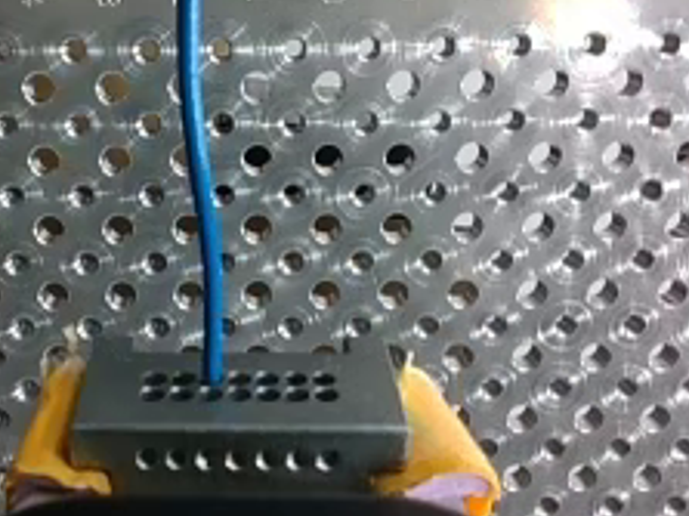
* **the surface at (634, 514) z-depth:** 0.31 m
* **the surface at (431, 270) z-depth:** 0.28 m
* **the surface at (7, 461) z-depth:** 0.28 m
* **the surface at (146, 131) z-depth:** 0.26 m
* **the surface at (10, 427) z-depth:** 0.27 m
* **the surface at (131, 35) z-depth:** 0.25 m
